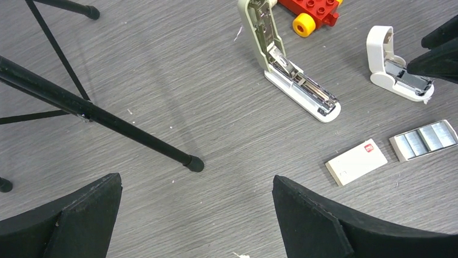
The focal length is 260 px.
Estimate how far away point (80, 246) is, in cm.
9.8
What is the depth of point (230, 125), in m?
0.34
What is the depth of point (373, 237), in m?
0.06
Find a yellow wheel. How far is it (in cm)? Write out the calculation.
Location: (303, 23)
Endpoints: (296, 17), (311, 32)
Size in the image = sqrt((311 - 296)^2 + (32 - 17)^2) = 21 px
Actual size ≈ 2.6 cm
Distance = focal length * actual size / size in the image = 260 * 2.6 / 21 = 32.2 cm
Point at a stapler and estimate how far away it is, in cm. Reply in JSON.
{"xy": [412, 86], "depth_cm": 29.4}
